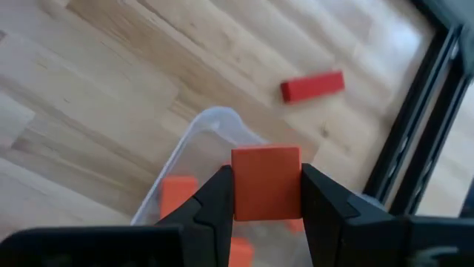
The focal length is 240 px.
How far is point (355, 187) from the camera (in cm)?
31.1
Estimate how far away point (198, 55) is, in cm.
24.5
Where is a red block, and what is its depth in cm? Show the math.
Pixel: (312, 86)
Edges: (310, 75), (315, 97)
Apparent size = √((315 - 310)² + (97 - 75)²) = 23 px
Actual size ≈ 2.5 cm
Depth = focal length × actual size / apparent size = 240 × 2.5 / 23 = 26.1 cm
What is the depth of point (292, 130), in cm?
28.1
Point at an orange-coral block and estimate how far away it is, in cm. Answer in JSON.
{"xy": [266, 184], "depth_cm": 9.7}
